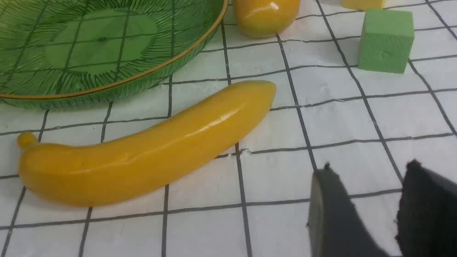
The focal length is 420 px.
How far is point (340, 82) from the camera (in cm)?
31.8
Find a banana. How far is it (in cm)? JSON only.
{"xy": [147, 146], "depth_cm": 24.6}
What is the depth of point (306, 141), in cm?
28.0
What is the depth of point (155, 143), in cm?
24.8
